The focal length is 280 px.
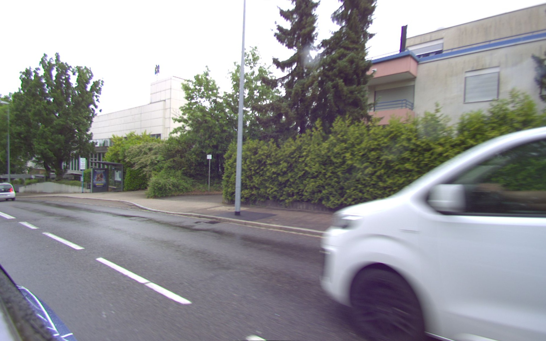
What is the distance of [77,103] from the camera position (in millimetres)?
33736

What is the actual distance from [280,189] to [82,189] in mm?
26468

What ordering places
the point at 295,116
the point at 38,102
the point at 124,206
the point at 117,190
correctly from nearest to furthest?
the point at 295,116 → the point at 124,206 → the point at 117,190 → the point at 38,102

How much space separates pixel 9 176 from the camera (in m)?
41.4

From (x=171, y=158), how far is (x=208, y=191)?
385 cm

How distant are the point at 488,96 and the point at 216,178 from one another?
58.9 feet

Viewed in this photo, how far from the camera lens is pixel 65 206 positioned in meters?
17.2

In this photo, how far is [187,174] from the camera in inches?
836

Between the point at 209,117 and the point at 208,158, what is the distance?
3.00m

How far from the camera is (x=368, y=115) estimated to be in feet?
46.8

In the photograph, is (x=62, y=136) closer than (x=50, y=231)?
No

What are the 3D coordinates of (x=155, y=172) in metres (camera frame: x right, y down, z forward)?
(-8.19, 0.18, 20.59)

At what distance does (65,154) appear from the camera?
34.8 m

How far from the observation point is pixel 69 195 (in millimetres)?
26621

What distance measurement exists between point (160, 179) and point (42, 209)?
6478mm

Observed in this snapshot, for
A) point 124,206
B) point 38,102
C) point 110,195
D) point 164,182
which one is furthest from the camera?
point 38,102

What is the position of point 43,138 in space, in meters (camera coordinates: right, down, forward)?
(-24.09, -3.26, 30.28)

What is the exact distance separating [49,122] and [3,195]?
12727mm

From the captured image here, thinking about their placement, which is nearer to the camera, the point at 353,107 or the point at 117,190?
the point at 353,107

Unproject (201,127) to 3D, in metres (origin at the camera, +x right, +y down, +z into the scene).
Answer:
(-5.06, -3.06, 21.25)

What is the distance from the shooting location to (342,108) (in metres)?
13.3

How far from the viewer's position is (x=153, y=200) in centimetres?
1797
